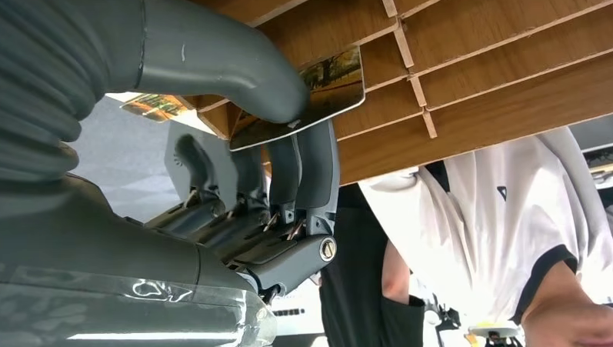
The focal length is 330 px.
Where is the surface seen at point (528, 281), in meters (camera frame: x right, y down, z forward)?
(0.320, 0.156, 0.474)

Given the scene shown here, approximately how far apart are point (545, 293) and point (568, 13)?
483mm

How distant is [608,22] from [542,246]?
0.45 metres

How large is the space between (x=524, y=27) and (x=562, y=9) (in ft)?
0.04

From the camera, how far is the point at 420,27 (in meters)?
0.14

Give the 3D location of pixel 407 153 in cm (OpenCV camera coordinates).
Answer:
(5.8, -1.1, 19.0)

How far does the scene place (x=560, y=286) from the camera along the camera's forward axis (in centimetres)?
46.2

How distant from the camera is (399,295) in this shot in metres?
1.02

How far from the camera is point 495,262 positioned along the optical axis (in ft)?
1.53

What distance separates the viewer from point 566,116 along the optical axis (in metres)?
0.16

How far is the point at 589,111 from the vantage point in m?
0.15

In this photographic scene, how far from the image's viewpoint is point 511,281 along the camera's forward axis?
471 mm

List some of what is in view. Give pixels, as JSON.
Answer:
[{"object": "slotted wooden box", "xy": [478, 67]}, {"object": "glossy card", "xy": [327, 85]}]

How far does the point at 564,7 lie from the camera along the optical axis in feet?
0.39

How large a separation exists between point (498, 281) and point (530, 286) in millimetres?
50
